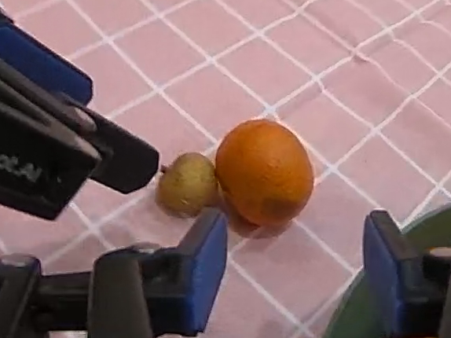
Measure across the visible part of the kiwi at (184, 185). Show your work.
Physical size ≈ 2.8 cm
Edge pixels: (156, 190), (217, 180)
Size in the image = sqrt((217 - 156)^2 + (190 - 180)^2) = 62 px
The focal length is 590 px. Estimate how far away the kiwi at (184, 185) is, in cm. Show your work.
Distance from the camera = focal length * physical size / size in the image = 590 * 2.8 / 62 = 26.6 cm
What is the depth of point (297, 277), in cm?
25.5
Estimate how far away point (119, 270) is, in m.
0.093
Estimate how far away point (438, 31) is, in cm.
40.4
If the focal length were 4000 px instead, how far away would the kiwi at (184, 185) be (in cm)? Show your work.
Distance from the camera = focal length * physical size / size in the image = 4000 * 2.8 / 62 = 180.6 cm
